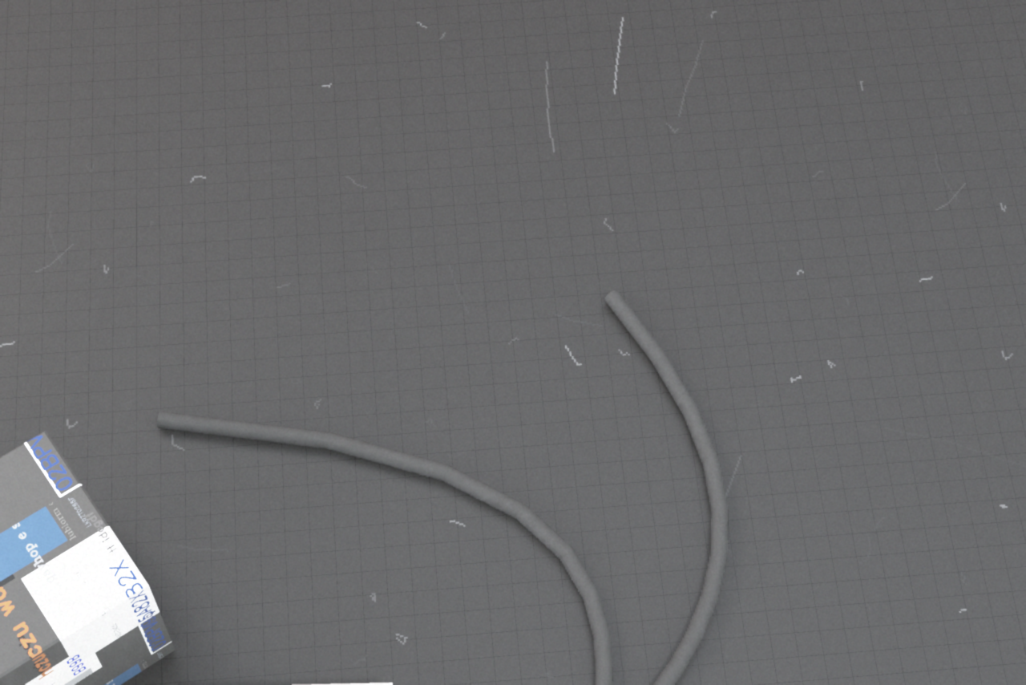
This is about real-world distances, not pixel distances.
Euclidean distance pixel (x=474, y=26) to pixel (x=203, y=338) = 19 centimetres
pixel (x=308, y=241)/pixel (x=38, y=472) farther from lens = pixel (x=308, y=241)
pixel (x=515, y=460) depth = 75 centimetres
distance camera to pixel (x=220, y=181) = 81 centimetres
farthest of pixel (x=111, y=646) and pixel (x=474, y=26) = pixel (x=474, y=26)
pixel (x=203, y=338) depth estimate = 77 centimetres
